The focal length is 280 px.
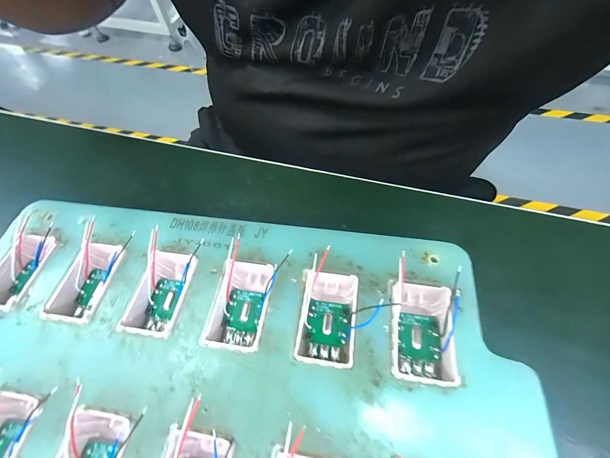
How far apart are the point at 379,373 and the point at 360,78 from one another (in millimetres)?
185

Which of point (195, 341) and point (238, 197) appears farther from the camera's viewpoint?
point (238, 197)

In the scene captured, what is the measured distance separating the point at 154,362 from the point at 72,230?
0.248 ft

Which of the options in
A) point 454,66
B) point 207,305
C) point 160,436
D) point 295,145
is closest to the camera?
point 160,436

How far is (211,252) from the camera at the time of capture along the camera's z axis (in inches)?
4.48

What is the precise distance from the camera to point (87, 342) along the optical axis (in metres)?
0.10

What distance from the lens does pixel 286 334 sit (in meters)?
0.10

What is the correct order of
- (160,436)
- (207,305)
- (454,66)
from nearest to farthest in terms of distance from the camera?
(160,436)
(207,305)
(454,66)

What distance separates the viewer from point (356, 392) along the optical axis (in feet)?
0.28

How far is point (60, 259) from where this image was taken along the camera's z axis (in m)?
0.12

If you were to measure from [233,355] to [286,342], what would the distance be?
0.02m

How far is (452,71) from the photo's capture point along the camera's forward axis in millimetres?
157

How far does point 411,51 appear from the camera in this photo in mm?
168

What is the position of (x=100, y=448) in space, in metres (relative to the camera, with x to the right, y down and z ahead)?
(-0.066, 0.071, 0.088)

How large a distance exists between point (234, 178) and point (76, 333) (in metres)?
0.11

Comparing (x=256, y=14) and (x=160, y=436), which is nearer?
(x=160, y=436)

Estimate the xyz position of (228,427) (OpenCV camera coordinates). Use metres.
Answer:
(-0.023, 0.060, 0.083)

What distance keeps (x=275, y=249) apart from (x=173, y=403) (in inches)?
2.40

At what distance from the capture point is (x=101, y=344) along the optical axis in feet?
0.32

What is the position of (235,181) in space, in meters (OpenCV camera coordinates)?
(-0.044, -0.030, 0.173)

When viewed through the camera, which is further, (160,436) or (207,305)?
(207,305)

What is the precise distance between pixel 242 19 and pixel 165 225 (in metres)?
0.15

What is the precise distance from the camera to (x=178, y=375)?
0.09m
